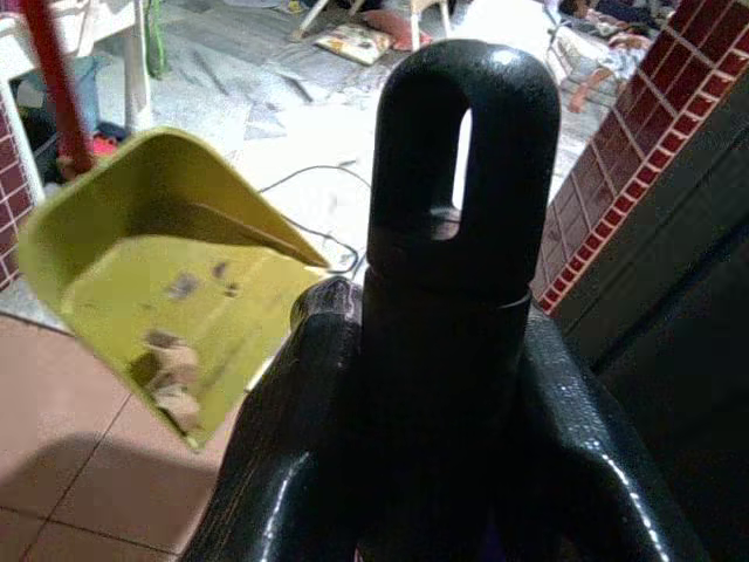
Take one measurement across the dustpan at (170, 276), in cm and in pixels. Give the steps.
True size ≈ 24.5 cm
Edges: (95, 351), (255, 193)
Size in pixels = √((255 - 95)² + (351 - 193)²) = 225 px
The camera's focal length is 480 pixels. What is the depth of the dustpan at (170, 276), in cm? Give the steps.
Depth = focal length × true size / size in pixels = 480 × 24.5 / 225 = 52.3 cm
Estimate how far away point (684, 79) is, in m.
0.492
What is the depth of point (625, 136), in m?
0.574
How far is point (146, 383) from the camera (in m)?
0.465
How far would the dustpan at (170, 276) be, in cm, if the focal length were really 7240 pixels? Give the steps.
Depth = focal length × true size / size in pixels = 7240 × 24.5 / 225 = 788.4 cm
